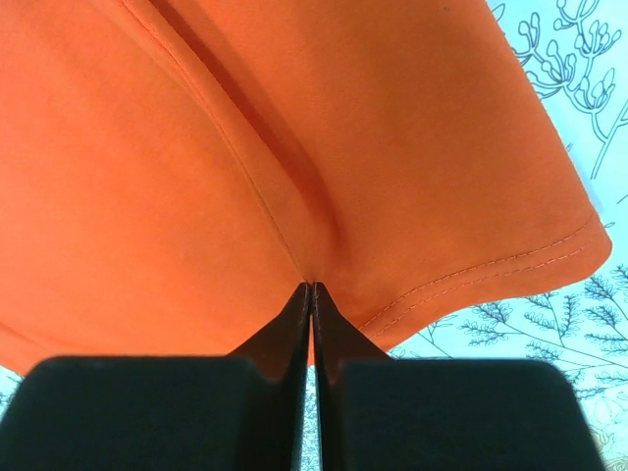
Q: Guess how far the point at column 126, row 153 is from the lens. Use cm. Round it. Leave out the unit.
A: 16
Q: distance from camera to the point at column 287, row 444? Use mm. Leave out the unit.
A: 65
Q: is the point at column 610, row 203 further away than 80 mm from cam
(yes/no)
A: yes
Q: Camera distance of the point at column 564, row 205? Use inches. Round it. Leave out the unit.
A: 5
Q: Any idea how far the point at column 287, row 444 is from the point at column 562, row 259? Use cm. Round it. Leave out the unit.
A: 13
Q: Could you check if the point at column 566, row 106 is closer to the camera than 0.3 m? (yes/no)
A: yes
